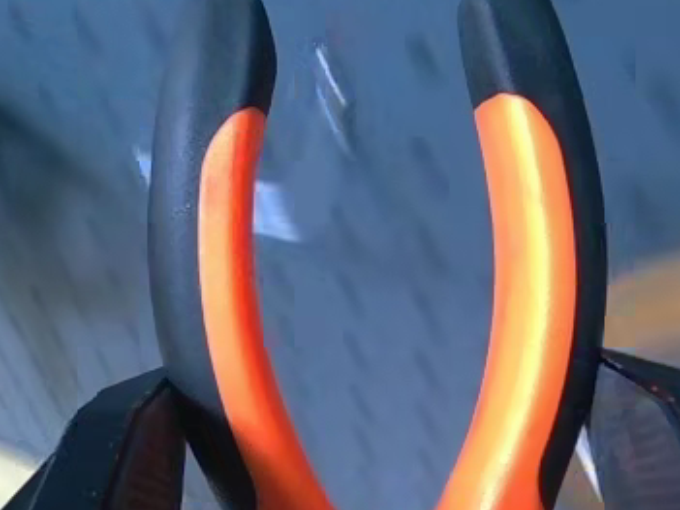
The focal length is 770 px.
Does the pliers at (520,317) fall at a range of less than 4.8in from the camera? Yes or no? Yes.
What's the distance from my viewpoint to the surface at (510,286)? 3.5in.
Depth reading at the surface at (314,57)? 7.7in.
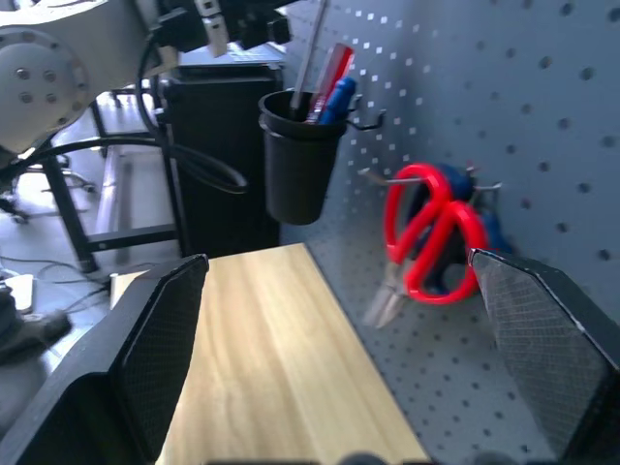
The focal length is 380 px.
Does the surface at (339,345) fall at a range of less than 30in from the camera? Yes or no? Yes.
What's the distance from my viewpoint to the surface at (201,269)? 4.0in.
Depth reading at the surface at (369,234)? 16.3in.
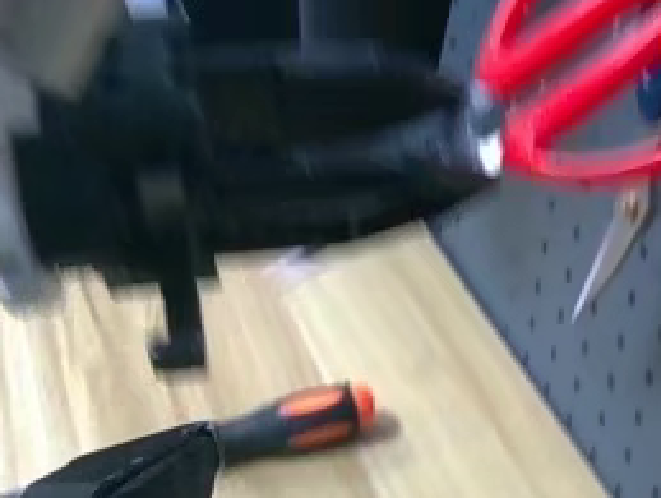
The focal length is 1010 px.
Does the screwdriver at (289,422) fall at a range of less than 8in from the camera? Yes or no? No.
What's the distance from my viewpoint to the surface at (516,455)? 18.6in.
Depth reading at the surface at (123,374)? 20.7in.
